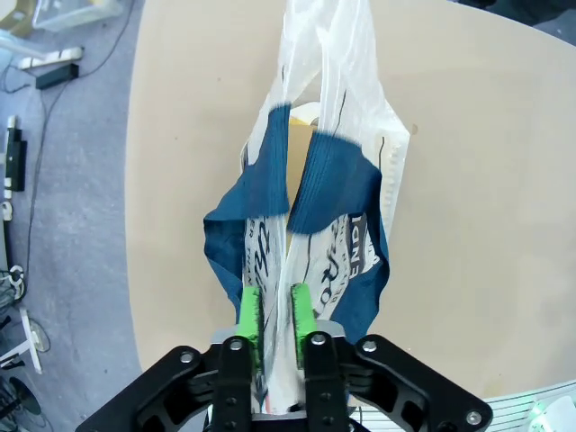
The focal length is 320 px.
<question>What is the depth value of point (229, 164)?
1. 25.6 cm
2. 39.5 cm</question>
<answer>2</answer>
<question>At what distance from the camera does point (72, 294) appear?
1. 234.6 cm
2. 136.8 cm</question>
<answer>2</answer>
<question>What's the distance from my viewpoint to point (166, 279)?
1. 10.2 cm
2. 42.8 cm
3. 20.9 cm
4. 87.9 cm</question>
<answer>2</answer>
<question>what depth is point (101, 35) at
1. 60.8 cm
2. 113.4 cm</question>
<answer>2</answer>
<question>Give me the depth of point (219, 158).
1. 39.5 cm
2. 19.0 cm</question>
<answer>1</answer>
